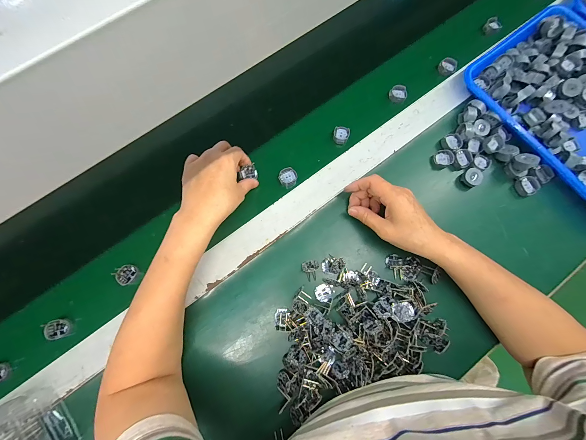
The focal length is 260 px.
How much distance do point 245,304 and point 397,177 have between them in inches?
11.79

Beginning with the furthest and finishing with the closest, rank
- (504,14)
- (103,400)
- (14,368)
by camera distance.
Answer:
(504,14) → (14,368) → (103,400)

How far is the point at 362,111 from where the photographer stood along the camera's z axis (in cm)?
43.8

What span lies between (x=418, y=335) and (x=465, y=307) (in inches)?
3.06

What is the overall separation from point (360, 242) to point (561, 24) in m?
0.47

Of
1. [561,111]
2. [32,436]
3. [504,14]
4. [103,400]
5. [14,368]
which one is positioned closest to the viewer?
[103,400]

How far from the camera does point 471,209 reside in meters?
0.40

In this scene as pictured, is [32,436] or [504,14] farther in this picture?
[504,14]

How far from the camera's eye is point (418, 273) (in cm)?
37.5

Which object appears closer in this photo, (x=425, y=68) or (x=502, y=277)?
(x=502, y=277)

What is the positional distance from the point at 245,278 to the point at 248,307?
1.54 inches

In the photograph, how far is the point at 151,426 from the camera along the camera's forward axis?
0.23 meters

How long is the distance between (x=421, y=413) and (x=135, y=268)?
1.313 ft

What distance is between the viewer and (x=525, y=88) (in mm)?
404

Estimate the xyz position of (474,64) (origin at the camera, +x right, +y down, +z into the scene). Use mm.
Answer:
(298, -255, 428)

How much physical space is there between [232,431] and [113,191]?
792 millimetres

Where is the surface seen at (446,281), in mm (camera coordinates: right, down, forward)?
(213, 86, 363)

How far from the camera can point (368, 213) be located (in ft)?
1.17

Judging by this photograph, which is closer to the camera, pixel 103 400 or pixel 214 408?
pixel 103 400

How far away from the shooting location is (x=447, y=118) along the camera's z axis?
0.43 meters

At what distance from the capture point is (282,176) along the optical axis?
411mm

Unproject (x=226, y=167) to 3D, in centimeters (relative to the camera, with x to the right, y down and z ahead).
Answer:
(-8.4, -6.6, 32.2)

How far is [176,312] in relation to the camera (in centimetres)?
29.8
